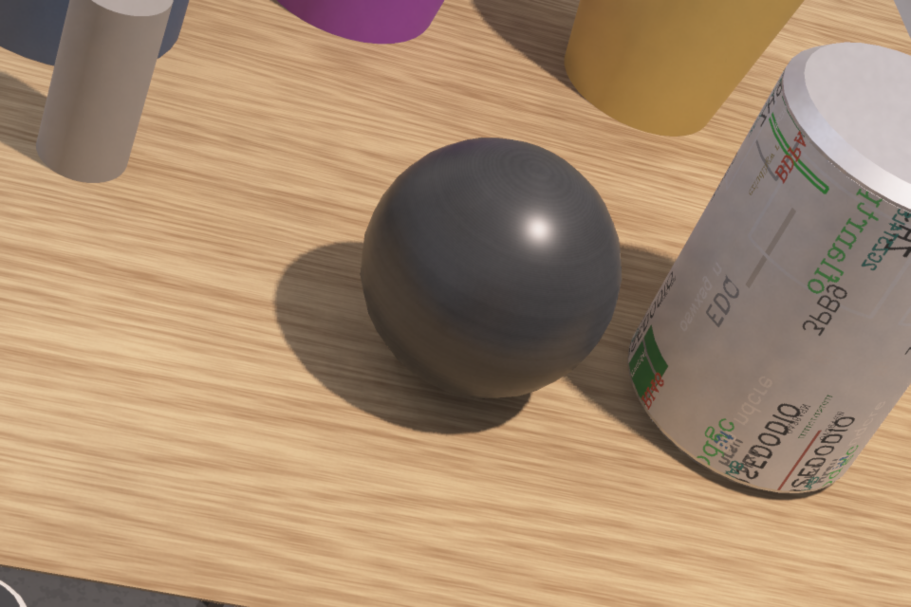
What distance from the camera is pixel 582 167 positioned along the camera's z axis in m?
0.581

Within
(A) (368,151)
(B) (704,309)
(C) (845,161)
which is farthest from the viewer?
(A) (368,151)

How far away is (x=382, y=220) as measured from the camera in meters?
0.450

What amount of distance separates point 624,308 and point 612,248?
8.3cm

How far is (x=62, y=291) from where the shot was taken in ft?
1.493

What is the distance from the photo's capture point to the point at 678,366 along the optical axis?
0.480 m

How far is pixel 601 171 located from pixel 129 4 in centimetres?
18.8

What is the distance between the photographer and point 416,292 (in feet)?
1.437

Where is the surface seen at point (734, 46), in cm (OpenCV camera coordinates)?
(9.4, -8.6, 58.3)

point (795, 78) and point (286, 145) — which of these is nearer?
point (795, 78)

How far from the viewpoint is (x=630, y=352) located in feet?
1.665

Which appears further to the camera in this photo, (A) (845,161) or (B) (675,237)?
(B) (675,237)

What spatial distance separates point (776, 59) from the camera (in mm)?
684

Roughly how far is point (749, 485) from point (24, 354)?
0.201m

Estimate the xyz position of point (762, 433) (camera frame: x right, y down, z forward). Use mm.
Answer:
(84, 36, 473)

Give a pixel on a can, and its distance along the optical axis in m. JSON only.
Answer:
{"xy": [793, 283], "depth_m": 0.445}

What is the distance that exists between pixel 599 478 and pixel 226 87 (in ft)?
0.579

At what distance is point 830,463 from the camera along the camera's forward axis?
0.485 m
